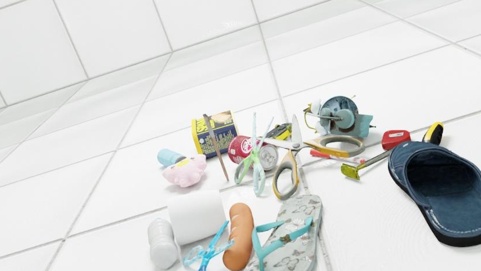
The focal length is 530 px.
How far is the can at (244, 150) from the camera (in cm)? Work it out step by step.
Opposite edges: (228, 145), (278, 159)
Real size parallel to the image plane ≈ 10.6 cm
Apparent size = √((278 - 228)² + (159 - 145)²) = 52 px
Depth = focal length × real size / apparent size = 530 × 10.6 / 52 = 108.0 cm
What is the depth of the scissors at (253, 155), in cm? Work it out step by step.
Opposite edges: (273, 117), (254, 193)
Real size parallel to the image plane ≈ 14.9 cm
Apparent size = √((273 - 254)² + (193 - 117)²) = 78 px
Depth = focal length × real size / apparent size = 530 × 14.9 / 78 = 101.2 cm
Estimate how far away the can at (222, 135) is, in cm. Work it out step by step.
Opposite edges: (193, 140), (236, 128)
Real size parallel to the image plane ≈ 10.7 cm
Apparent size = √((236 - 193)² + (140 - 128)²) = 45 px
Depth = focal length × real size / apparent size = 530 × 10.7 / 45 = 126.0 cm
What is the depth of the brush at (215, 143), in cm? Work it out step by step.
Opposite edges: (205, 114), (227, 181)
Real size parallel to the image plane ≈ 14.4 cm
Apparent size = √((227 - 205)² + (181 - 114)²) = 71 px
Depth = focal length × real size / apparent size = 530 × 14.4 / 71 = 107.5 cm
